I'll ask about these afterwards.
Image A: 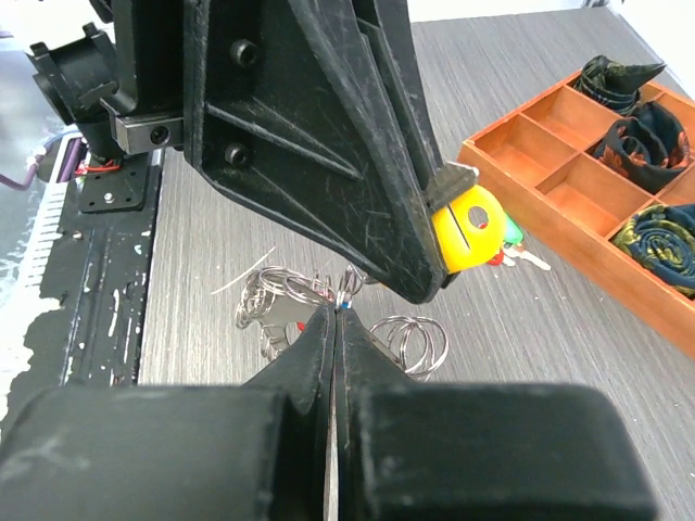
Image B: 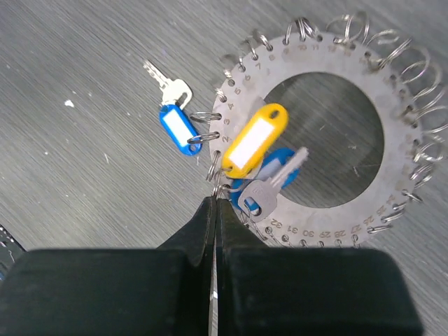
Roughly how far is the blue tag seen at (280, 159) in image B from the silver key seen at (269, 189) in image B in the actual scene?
2.0 centimeters
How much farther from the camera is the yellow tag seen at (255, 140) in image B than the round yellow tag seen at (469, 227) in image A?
4.2 centimeters
